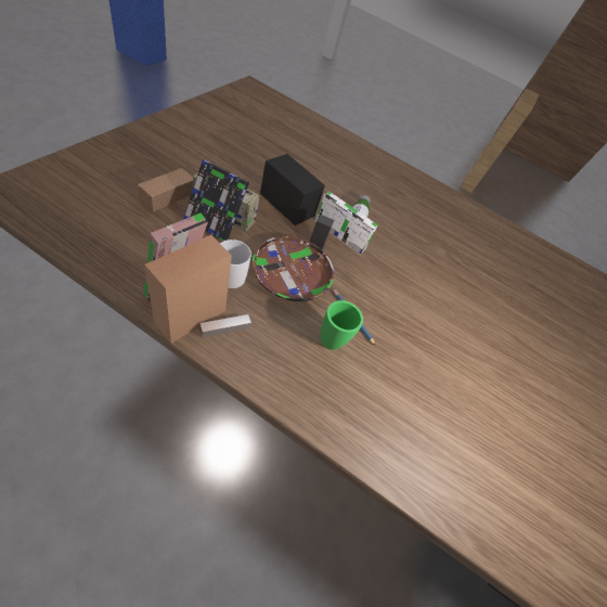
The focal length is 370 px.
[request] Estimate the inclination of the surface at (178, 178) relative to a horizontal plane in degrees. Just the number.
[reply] 1
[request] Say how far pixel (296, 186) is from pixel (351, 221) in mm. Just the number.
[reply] 141
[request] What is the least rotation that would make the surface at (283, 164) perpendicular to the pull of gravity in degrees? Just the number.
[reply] 0
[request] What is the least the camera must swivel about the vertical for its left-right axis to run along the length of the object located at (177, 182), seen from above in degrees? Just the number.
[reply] 49
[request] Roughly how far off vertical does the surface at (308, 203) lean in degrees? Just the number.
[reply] 0
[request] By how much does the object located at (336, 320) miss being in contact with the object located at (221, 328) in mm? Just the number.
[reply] 124
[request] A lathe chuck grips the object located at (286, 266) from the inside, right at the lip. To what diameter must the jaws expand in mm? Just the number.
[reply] 160
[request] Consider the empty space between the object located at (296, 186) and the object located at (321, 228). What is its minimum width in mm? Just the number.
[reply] 54
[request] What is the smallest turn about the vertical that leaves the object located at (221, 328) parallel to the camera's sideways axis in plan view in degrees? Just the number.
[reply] 21
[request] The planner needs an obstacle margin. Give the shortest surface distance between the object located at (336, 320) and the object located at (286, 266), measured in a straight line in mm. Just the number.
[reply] 56
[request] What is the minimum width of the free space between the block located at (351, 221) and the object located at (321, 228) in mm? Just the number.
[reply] 49
